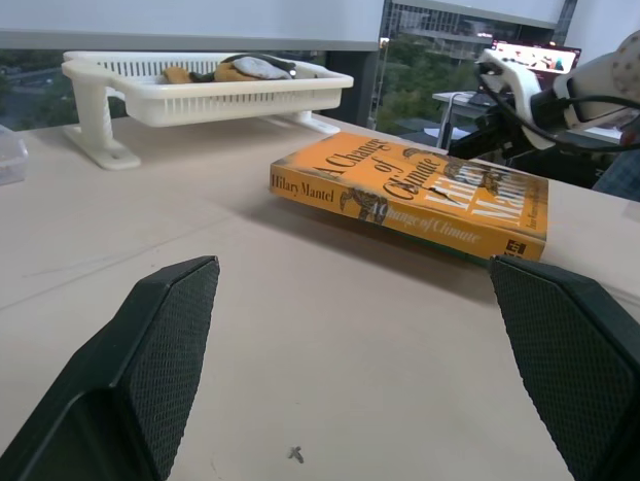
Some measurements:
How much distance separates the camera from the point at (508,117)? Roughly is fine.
~42cm
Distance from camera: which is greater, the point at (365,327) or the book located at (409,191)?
The book located at (409,191)
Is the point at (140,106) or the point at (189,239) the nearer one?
The point at (189,239)
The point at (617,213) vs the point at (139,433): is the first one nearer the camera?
No
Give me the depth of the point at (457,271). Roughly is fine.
~37cm
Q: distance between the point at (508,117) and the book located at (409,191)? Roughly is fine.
~15cm
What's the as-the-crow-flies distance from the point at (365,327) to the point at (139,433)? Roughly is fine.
~23cm
